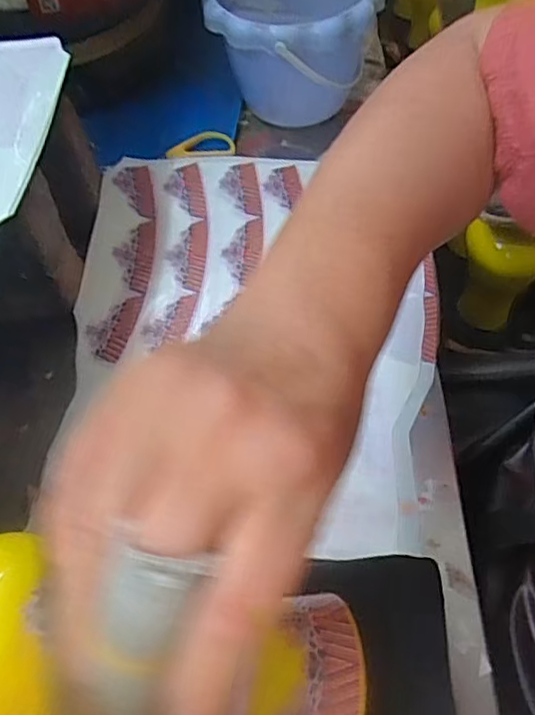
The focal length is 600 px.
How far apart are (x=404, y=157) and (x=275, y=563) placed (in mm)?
191

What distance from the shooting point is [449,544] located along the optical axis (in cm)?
36.8

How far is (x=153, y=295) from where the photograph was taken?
0.49 meters

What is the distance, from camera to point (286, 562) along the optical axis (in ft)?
0.50

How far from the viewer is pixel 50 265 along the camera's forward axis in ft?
1.42

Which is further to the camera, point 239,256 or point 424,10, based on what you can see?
point 424,10

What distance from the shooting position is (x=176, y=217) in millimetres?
539

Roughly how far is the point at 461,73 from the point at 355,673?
272mm

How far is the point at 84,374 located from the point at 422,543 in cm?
26.8

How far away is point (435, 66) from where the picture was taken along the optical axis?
0.29 m

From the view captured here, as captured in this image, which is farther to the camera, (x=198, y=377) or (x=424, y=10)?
(x=424, y=10)

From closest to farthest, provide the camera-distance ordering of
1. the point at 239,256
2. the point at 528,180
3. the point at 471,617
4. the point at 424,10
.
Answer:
the point at 528,180
the point at 471,617
the point at 239,256
the point at 424,10

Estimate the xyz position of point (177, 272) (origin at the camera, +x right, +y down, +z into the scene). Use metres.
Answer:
(-0.074, -0.070, 0.504)

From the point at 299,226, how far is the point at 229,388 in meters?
0.10

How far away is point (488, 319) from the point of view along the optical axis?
2.638ft

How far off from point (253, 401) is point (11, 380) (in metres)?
0.33

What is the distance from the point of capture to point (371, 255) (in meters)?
0.24

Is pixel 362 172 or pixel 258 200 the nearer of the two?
pixel 362 172

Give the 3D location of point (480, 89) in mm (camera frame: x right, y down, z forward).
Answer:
(103, -130, 286)

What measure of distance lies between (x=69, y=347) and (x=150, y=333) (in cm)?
6.1

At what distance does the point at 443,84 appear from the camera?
0.934 ft

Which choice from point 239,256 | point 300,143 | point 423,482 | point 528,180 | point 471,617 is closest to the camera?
point 528,180

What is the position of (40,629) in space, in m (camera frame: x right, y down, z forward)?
(-0.073, 0.088, 0.201)
